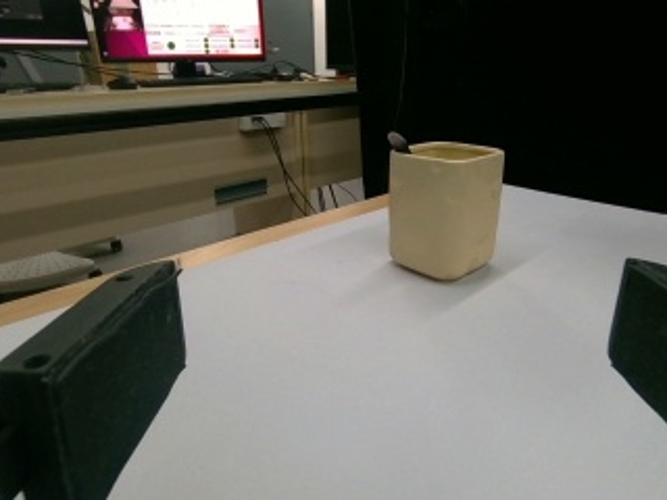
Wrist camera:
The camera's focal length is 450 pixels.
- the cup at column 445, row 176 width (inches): 4
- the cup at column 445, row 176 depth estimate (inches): 14
